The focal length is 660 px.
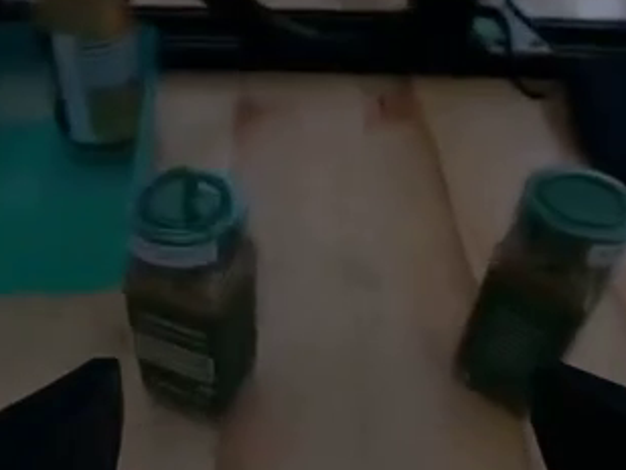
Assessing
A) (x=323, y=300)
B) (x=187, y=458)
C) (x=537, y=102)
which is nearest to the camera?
(x=187, y=458)

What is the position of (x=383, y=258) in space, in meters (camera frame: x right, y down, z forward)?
(0.040, 0.014, 0.376)

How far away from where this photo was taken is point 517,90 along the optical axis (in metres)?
0.532

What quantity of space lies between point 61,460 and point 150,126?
0.354 metres

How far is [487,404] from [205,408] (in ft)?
0.426

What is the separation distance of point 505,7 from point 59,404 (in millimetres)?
567

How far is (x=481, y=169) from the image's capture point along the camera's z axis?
0.448 meters

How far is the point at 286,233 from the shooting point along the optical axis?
38.7cm

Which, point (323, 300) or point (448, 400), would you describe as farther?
point (323, 300)

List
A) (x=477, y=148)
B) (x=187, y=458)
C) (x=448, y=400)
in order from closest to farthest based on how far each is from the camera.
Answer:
(x=187, y=458) < (x=448, y=400) < (x=477, y=148)

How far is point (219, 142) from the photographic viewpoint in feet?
1.478

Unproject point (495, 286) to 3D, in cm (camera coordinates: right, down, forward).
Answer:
(7.3, 2.1, 27.1)

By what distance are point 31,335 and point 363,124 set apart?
0.271 m

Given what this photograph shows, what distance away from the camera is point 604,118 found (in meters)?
0.466

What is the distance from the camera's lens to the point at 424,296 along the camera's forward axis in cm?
35.6

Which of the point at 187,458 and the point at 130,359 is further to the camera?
the point at 130,359

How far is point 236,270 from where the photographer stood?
0.805 ft

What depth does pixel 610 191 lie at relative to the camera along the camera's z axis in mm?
257

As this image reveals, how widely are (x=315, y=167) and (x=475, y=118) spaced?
13.7 centimetres

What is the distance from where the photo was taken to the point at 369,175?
1.431 feet

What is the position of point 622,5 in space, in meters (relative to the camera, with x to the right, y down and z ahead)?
(0.301, -0.223, 0.671)

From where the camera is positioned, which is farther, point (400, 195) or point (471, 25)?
point (471, 25)

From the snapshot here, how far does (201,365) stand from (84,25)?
8.28 inches
